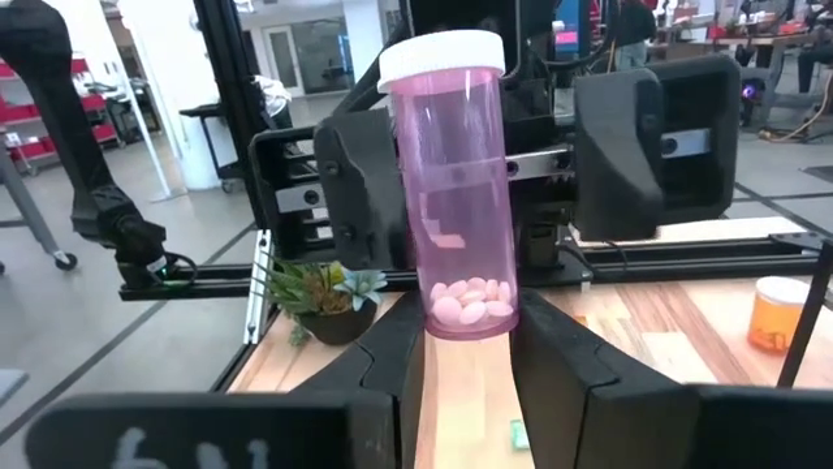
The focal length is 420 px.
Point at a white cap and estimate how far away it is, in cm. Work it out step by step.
Pixel: (464, 47)
Edge pixels: (379, 68), (503, 47)
Size in pixels = sqrt((503 - 379)^2 + (68 - 47)^2) = 126 px
True size ≈ 2.7 cm
Distance from the camera = focal length * true size / size in pixels = 420 * 2.7 / 126 = 9.0 cm
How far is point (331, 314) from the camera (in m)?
0.467
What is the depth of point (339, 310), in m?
0.468
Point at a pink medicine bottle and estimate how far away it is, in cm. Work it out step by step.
Pixel: (440, 69)
Edge pixels: (439, 32), (456, 339)
Size in pixels = sqrt((456 - 439)^2 + (339 - 32)^2) = 307 px
True size ≈ 6.5 cm
Distance from the camera = focal length * true size / size in pixels = 420 * 6.5 / 307 = 8.9 cm
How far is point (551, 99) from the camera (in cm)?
16.7
